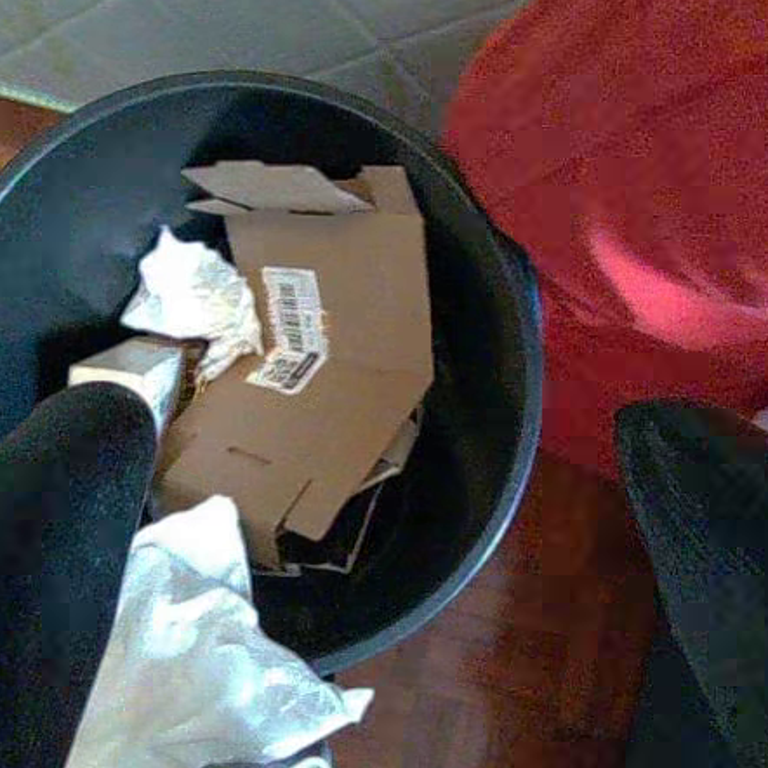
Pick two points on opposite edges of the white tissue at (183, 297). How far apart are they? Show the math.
True span ≈ 9.8 cm
Edge pixels: (139, 266), (262, 354)
Span in pixels = sqrt((262 - 139)^2 + (354 - 266)^2) = 151 px
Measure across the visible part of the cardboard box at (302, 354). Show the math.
True span ≈ 18.5 cm
Edge pixels: (286, 530), (319, 172)
Span in pixels = sqrt((319 - 286)^2 + (530 - 172)^2) = 360 px
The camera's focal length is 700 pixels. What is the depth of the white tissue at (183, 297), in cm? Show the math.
Depth = focal length * true span / span in pixels = 700 * 9.8 / 151 = 45.4 cm
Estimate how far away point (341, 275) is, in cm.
42.6
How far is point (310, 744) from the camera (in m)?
0.280
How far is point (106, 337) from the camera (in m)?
0.466
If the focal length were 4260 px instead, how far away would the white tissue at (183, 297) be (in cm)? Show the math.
Depth = focal length * true span / span in pixels = 4260 * 9.8 / 151 = 276.5 cm
